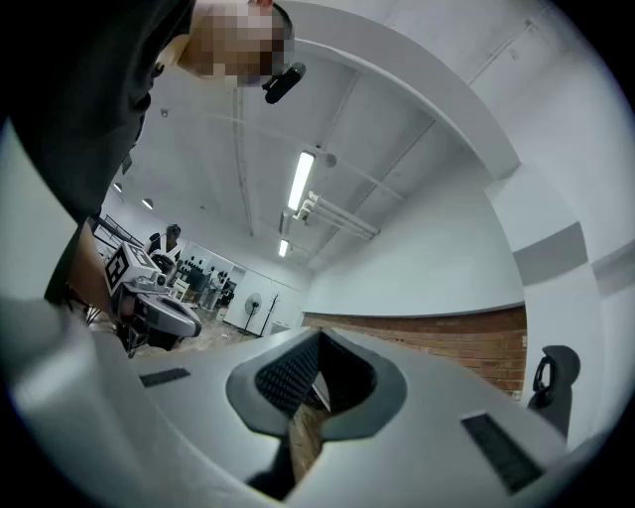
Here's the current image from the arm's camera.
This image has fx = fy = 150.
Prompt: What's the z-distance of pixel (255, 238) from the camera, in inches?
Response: I'd estimate 215.6 inches.

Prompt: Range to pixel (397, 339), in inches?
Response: About 50.3 inches.

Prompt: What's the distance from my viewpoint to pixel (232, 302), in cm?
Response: It's 451.9 centimeters away.

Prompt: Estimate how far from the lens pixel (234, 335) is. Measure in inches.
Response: It's about 133.4 inches away.

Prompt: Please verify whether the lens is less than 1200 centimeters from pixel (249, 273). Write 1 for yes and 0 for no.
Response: 1

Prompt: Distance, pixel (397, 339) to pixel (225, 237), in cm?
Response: 598.6 centimeters or so.

